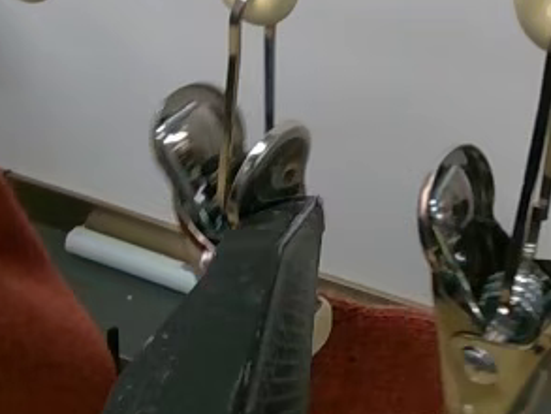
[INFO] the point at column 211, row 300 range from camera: 3.0 in
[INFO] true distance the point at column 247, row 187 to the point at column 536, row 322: 1.9 in
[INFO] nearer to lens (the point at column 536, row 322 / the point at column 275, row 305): the point at column 275, row 305
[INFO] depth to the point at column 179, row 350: 2.8 in
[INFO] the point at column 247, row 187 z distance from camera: 4.3 in
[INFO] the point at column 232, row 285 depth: 3.0 in
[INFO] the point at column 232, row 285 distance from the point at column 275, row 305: 0.2 in
